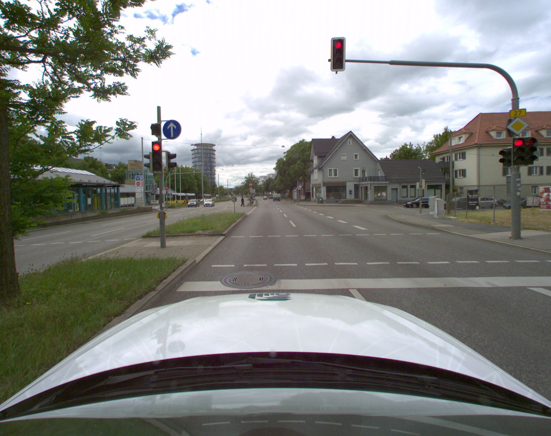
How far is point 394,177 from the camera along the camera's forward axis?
40250 millimetres

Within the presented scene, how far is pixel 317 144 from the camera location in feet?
155

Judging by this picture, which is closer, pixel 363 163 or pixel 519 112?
pixel 519 112

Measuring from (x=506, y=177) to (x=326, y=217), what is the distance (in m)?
39.5

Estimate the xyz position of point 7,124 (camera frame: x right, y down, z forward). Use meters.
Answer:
(-3.06, -1.05, 2.75)

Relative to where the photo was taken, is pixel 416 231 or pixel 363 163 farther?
pixel 363 163

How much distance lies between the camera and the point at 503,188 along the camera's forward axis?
40667mm

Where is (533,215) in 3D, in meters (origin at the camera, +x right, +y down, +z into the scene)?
(13.08, -0.16, 13.61)

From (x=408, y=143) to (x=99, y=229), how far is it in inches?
2082

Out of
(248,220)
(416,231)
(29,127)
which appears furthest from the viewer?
(248,220)

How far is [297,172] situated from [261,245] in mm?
51312

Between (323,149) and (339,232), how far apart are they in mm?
38625

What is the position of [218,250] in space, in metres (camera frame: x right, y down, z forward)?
(-1.64, 0.90, 7.41)

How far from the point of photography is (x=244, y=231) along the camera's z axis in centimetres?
1138

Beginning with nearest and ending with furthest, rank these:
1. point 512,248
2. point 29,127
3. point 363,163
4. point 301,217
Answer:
point 29,127
point 512,248
point 301,217
point 363,163

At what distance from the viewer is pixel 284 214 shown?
68.3 feet

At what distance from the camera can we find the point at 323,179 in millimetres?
43572

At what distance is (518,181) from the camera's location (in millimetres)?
40483

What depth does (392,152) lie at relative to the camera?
171ft

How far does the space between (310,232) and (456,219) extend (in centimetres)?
908

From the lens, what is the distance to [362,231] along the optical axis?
11341 mm

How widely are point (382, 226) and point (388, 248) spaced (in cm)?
565
